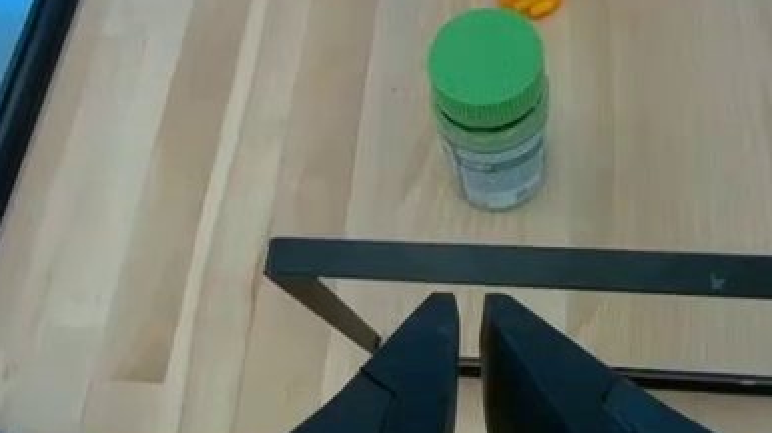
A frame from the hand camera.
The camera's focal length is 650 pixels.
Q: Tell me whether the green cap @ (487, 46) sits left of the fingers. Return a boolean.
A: false
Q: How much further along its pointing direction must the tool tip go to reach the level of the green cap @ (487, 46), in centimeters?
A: 15.5
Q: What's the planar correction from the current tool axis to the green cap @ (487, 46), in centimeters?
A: right 1.8; up 3.1
